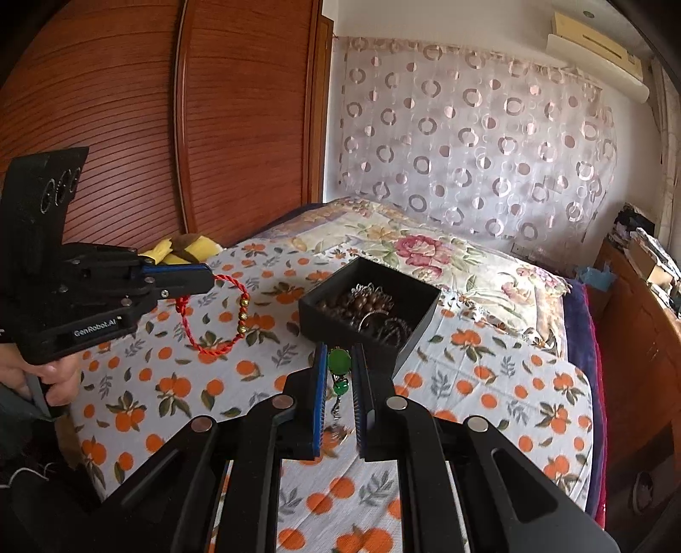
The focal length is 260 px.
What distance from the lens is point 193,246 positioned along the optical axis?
0.609m

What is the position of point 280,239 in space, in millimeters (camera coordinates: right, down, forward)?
(-219, -179, 962)

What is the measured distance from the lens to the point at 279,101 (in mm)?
947

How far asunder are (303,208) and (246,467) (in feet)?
4.617

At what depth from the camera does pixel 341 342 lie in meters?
0.276

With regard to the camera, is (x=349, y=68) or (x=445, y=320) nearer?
(x=445, y=320)

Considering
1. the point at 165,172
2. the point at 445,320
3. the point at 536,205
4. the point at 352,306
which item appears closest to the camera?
the point at 352,306

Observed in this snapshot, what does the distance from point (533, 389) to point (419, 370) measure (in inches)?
6.37

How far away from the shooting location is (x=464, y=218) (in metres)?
1.844

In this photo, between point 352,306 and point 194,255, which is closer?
point 352,306

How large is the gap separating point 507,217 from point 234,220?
1837 mm

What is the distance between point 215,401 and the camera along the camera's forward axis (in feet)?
0.763

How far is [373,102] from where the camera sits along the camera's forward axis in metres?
1.737

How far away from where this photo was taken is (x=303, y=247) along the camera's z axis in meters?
0.983

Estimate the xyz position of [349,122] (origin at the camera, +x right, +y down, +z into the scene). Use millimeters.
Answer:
(91, -1401, 1929)

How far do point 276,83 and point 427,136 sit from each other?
1.259 metres

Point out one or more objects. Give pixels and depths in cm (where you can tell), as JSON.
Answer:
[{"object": "green pendant", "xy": [339, 361], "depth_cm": 11.9}, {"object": "red cord bracelet", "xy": [217, 317]}]

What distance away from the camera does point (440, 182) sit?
5.934ft
